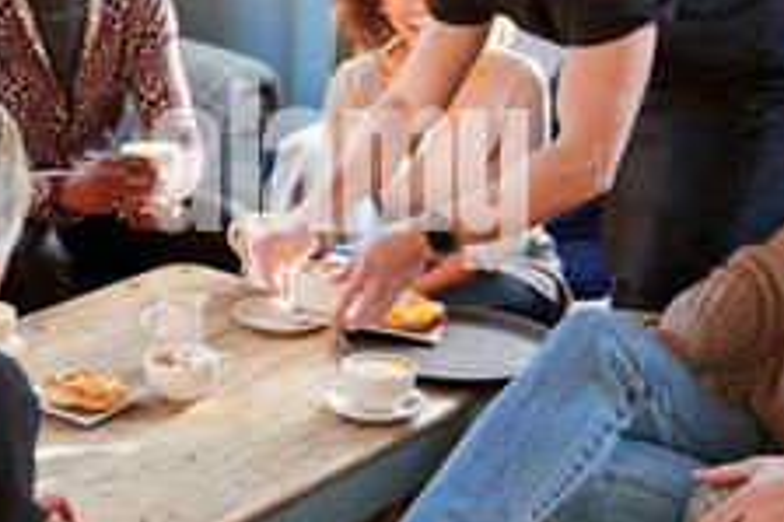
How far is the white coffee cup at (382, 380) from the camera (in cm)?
222.5
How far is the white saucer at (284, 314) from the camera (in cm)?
255.7
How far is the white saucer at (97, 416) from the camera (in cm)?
220.9
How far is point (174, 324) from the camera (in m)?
2.402
